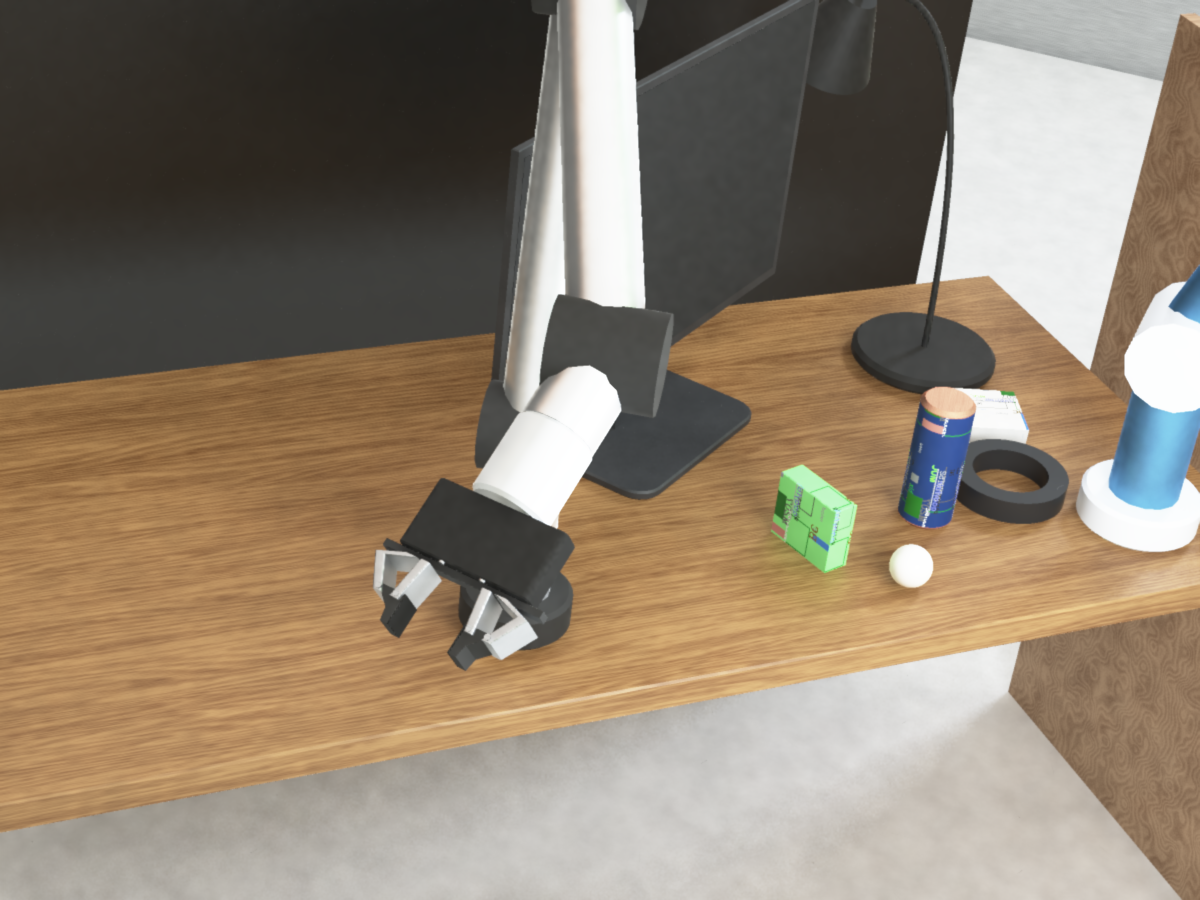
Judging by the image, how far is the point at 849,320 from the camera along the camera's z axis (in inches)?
99.23

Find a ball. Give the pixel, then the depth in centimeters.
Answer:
(911, 566), 207.7 centimeters

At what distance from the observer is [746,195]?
2.293m

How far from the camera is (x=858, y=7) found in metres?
2.350

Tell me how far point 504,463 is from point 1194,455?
1.325 meters

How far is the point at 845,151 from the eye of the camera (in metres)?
2.671

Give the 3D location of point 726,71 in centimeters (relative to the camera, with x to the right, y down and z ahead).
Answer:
(12.0, -35.8, 214.8)

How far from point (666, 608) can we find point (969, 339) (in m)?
0.615

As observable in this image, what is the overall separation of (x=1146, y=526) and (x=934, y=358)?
351 millimetres

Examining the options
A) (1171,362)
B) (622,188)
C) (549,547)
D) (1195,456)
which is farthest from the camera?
(1195,456)

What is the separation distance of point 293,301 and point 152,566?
1.808ft

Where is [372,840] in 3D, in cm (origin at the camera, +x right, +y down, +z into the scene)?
(-27.3, 46.8, 272.0)

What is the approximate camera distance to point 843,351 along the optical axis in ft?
8.073

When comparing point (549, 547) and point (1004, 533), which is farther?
point (1004, 533)

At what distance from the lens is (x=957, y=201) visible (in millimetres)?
4362

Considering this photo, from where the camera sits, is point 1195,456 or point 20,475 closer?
point 20,475

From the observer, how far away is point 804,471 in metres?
2.123

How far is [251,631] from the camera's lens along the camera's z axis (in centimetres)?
194.9
